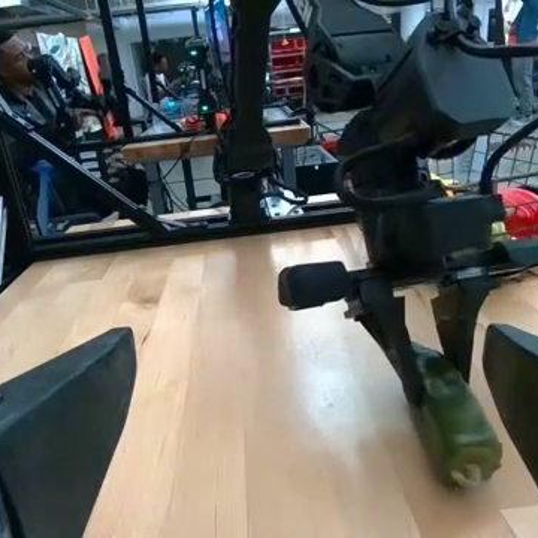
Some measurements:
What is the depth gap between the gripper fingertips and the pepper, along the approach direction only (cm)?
About 14.5 cm.
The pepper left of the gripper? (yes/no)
No
